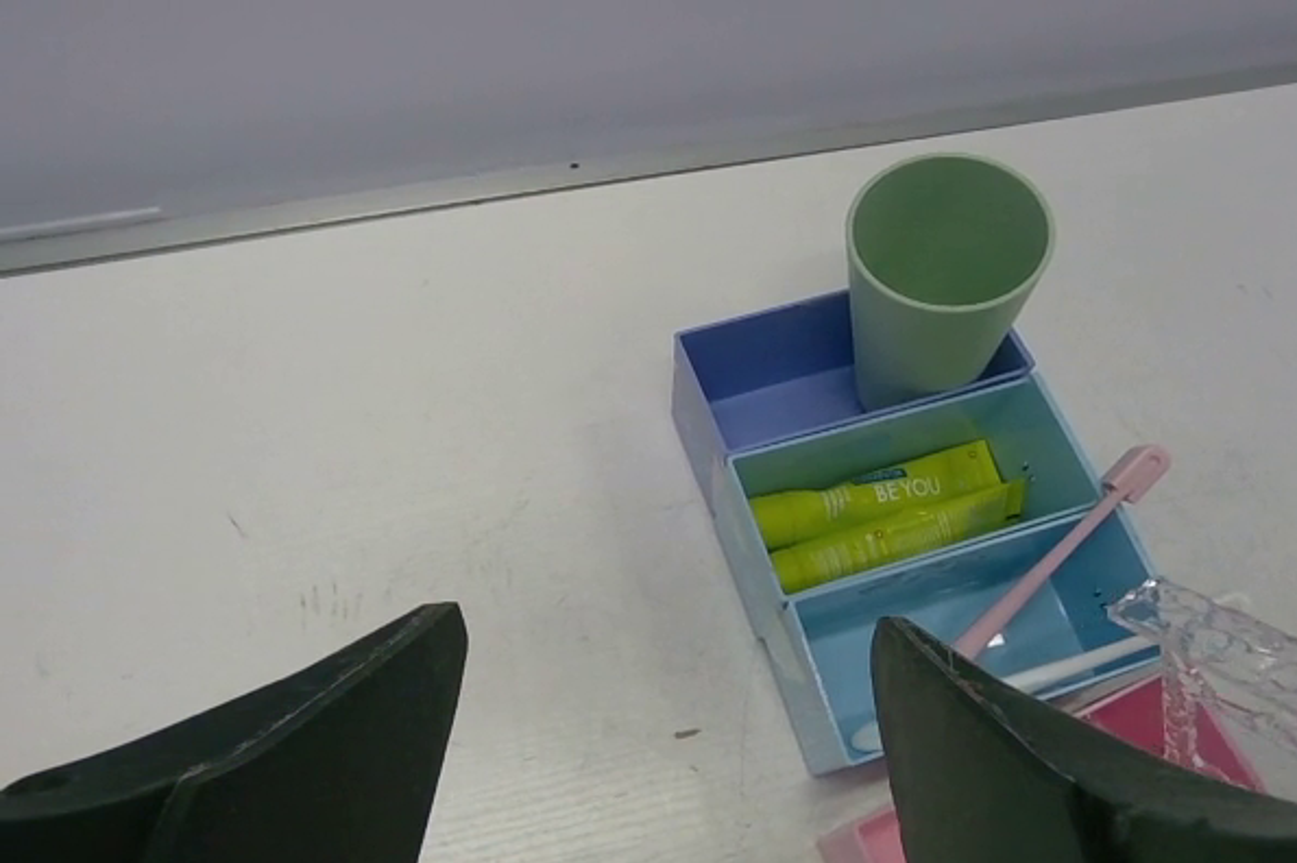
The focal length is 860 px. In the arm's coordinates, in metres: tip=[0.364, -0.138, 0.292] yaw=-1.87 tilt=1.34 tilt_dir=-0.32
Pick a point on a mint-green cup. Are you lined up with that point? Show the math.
Mint-green cup: pixel (951, 234)
Spot straight below the gripper: (636, 830)
Error right in the image ≈ 0.138 m
Error up in the image ≈ 0.261 m
Image right, in the arm's axes = (cos(yaw), sin(yaw)) = (cos(-1.87), sin(-1.87)) = (-0.295, -0.956)
Image up, in the arm's axes = (-sin(yaw), cos(yaw)) = (0.956, -0.295)
Move = error right * image right + error up * image up = 0.138 * (-0.295, -0.956) + 0.261 * (0.956, -0.295) = (0.209, -0.209) m
Target = tip + move = (0.364, -0.138) + (0.209, -0.209) = (0.573, -0.347) m
Length of the move = sqrt(0.209^2 + (-0.209)^2) = 0.296 m
Lined up (within 0.02 m)? 0.296 >= 0.02, so no
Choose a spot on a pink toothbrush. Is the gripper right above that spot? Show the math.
Pink toothbrush: pixel (1145, 463)
Spot straight below the gripper: (636, 830)
Error right in the image ≈ 0.224 m
Error up in the image ≈ 0.152 m
Image right, in the arm's axes = (cos(yaw), sin(yaw)) = (cos(-1.87), sin(-1.87)) = (-0.295, -0.956)
Image up, in the arm's axes = (-sin(yaw), cos(yaw)) = (0.956, -0.295)
Move = error right * image right + error up * image up = 0.224 * (-0.295, -0.956) + 0.152 * (0.956, -0.295) = (0.079, -0.259) m
Target = tip + move = (0.364, -0.138) + (0.079, -0.259) = (0.443, -0.397) m
Length of the move = sqrt(0.079^2 + (-0.259)^2) = 0.271 m
Lined up (within 0.02 m)? 0.271 >= 0.02, so no
